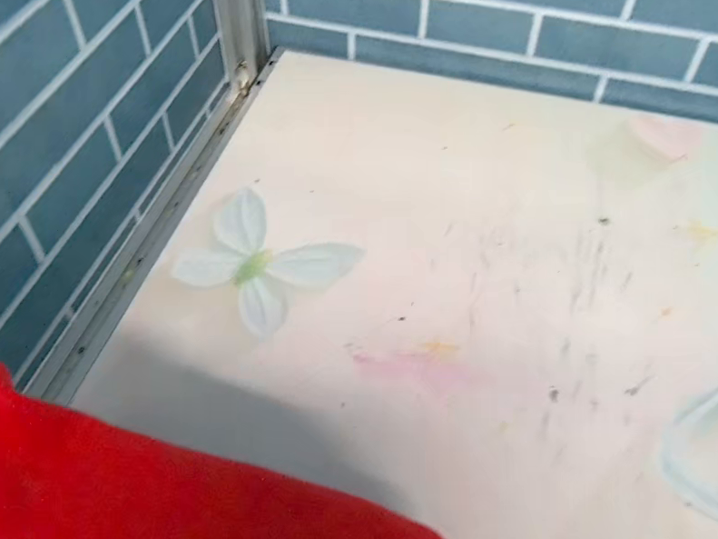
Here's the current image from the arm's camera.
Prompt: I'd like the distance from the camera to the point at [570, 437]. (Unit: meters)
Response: 0.310 m

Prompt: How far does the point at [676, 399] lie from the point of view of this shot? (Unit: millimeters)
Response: 322 mm

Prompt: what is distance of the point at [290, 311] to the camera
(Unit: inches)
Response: 13.9 in

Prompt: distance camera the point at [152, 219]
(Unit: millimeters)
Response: 453 mm

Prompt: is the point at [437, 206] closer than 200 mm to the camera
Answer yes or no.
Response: no

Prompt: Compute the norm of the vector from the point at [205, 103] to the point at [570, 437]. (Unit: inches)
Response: 15.3 in

